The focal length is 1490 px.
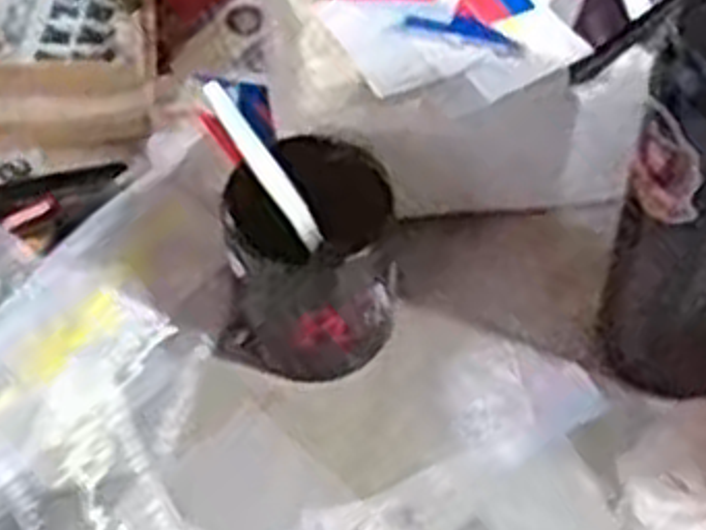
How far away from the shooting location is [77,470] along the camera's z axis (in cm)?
72.2

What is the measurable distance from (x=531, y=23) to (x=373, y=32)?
0.079 meters

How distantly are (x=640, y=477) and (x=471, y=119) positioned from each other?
19.2 centimetres

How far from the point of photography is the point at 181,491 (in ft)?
2.379

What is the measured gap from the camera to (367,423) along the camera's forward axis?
29.45 inches

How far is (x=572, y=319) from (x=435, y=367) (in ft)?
0.369

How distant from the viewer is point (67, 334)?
75.0cm

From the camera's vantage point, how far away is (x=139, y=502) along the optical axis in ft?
2.363

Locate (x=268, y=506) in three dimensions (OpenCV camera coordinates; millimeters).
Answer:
(-40, 113, 720)

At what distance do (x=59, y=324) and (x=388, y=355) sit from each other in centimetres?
16.6

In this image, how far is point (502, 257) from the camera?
0.829m

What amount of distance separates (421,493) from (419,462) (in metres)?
0.017

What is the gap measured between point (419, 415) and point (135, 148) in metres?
0.231

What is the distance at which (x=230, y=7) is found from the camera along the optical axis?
911 mm

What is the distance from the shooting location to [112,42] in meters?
0.862

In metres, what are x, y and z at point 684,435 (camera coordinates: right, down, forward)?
(0.164, 0.084, 0.739)

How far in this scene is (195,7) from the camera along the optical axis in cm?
91.4

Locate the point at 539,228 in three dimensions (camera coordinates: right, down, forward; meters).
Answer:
(0.103, -0.020, 0.823)
